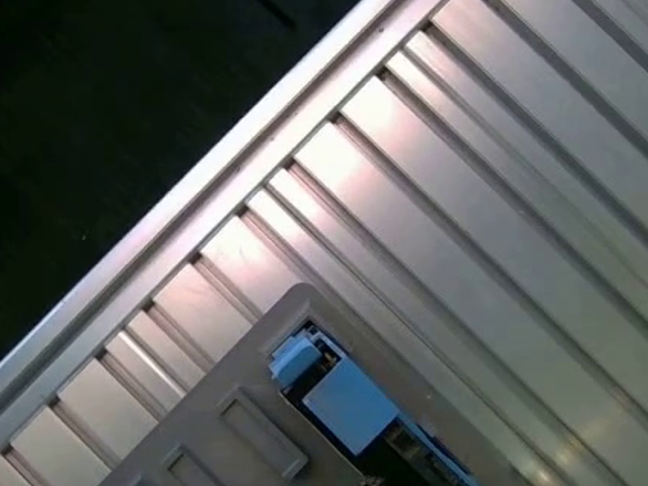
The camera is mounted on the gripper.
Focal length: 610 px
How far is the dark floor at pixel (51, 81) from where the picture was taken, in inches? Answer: Depth: 46.7 in.
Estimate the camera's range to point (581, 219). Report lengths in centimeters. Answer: Roughly 36.7 cm.
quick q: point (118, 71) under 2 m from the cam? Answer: Yes
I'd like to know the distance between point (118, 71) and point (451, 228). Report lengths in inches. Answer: I get 39.8 in.
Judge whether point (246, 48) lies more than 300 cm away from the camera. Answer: No
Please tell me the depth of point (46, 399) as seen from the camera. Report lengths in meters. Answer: Depth: 0.348 m.
